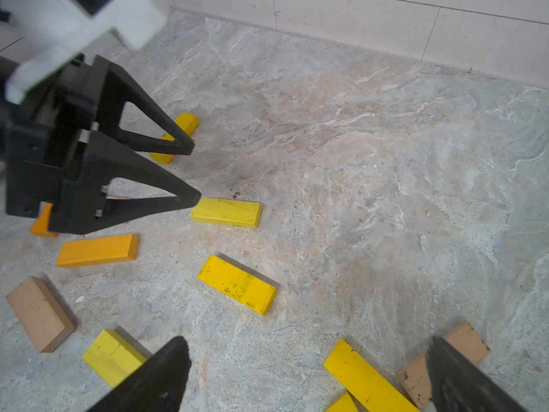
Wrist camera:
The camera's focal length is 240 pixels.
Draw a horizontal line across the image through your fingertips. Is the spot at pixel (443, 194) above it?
Yes

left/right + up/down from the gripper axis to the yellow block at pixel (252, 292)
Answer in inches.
Left: 2.3in and down: 4.5in

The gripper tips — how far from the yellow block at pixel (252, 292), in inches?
7.7in

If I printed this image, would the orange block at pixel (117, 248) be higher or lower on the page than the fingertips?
Higher

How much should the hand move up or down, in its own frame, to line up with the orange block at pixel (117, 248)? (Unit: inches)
Down: 3.7in

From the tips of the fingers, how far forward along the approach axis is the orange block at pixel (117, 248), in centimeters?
19.2cm

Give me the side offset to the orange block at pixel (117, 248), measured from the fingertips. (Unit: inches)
Left: 9.4in

